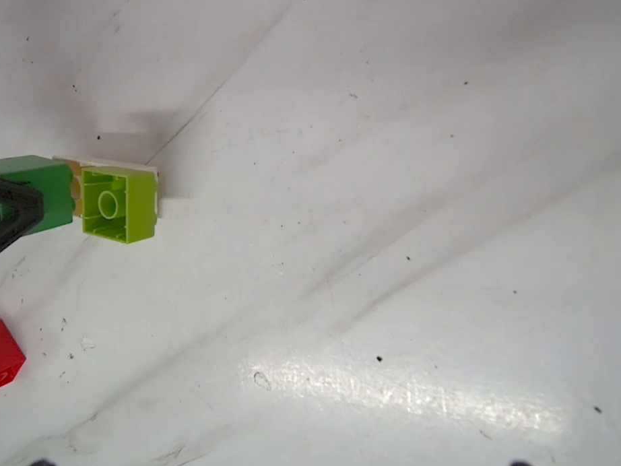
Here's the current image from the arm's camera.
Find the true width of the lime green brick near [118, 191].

3.7 cm.

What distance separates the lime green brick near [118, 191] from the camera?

22.3 cm.

